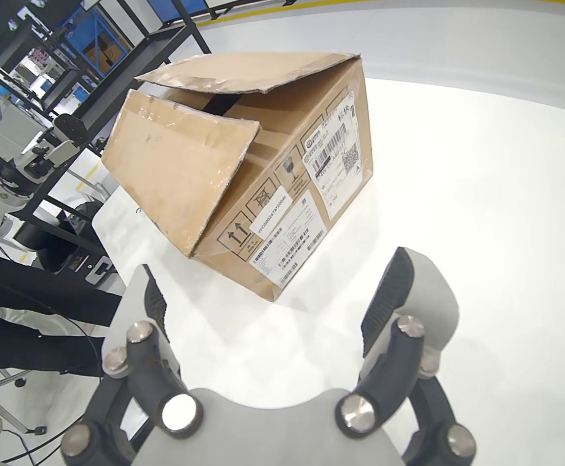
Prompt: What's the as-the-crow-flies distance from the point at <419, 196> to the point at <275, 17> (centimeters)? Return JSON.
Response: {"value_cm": 297.1}

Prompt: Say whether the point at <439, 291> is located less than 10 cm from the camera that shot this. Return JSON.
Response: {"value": true}

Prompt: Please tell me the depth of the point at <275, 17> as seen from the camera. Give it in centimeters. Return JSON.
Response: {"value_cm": 234.8}

